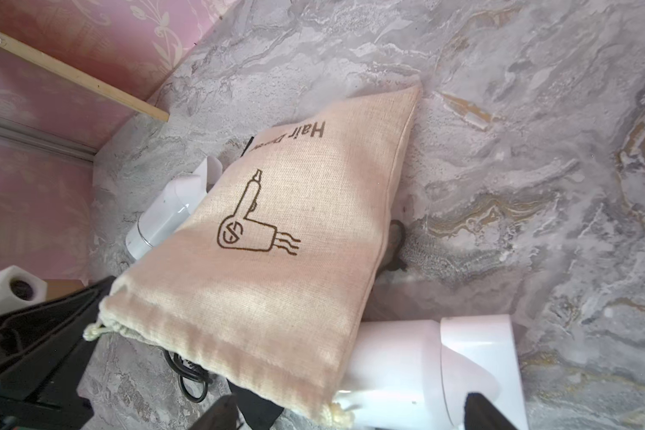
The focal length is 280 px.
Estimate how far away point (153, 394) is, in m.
0.45
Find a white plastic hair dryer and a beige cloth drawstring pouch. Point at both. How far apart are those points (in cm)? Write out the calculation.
White plastic hair dryer: pixel (173, 207), depth: about 34.6 cm
Beige cloth drawstring pouch: pixel (256, 272), depth: about 21.0 cm
Difference in the image plane: about 15.7 cm
Depth difference = 34.6 - 21.0 = 13.6 cm
Total distance = sqrt(difference in the image plane^2 + depth difference^2) = sqrt(15.7^2 + 13.6^2) = 20.8 cm
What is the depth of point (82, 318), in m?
0.20
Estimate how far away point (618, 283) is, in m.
0.17
